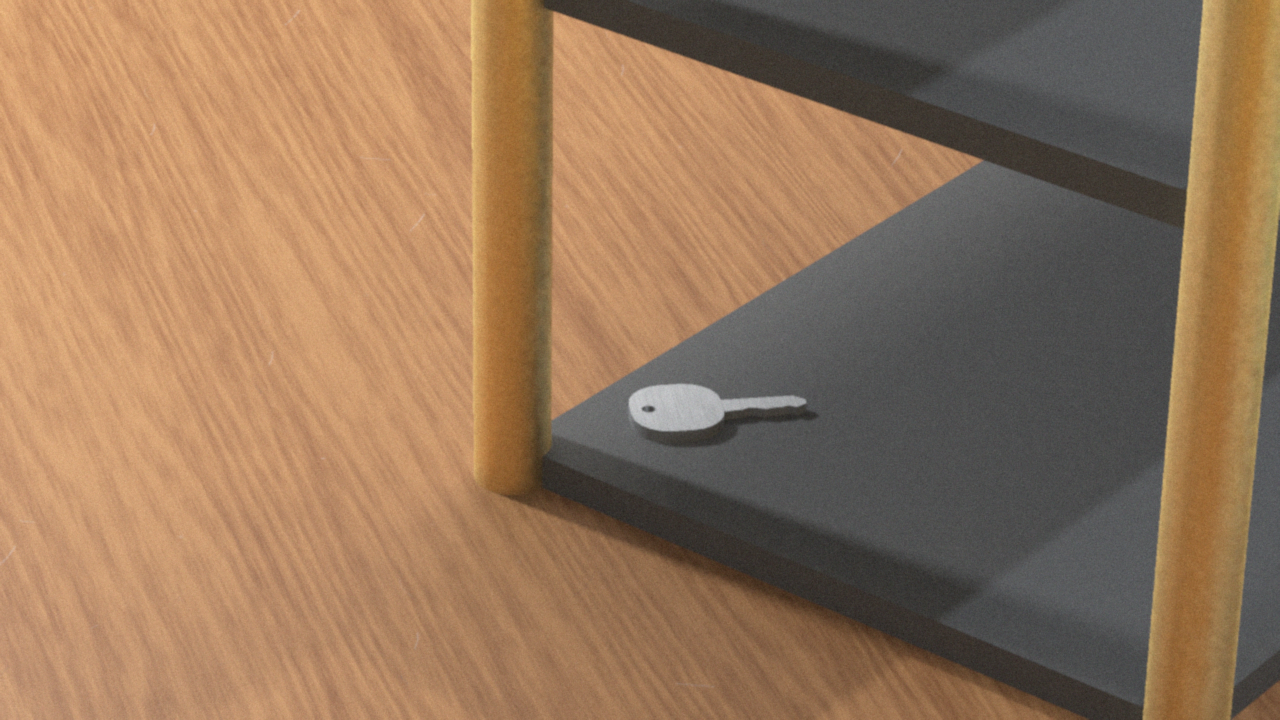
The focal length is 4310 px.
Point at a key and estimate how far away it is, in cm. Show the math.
Location: (697, 411)
Endpoints: (629, 413), (800, 413)
Size in the image = 800 − 629 = 171 px
True size ≈ 4.9 cm
Distance = focal length × true size / size in the image = 4310 × 4.9 / 171 = 123.5 cm
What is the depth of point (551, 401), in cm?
119.7
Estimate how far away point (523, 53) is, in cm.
113.4
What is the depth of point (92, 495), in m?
1.196
